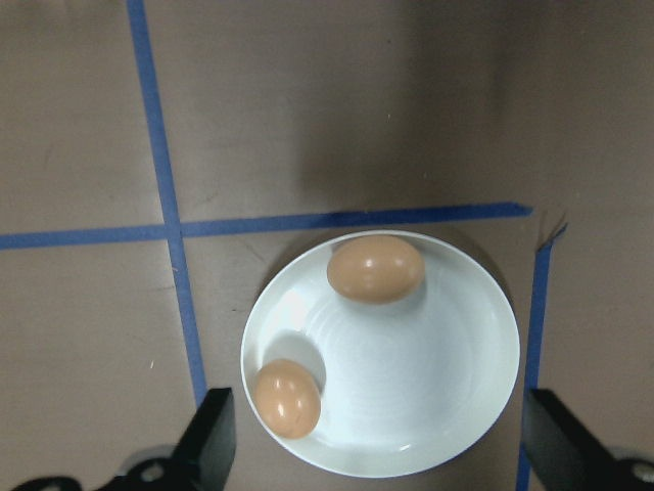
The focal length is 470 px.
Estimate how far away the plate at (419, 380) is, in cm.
31.3
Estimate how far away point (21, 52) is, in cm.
27.4
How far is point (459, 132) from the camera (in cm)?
29.0
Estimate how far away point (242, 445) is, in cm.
35.8
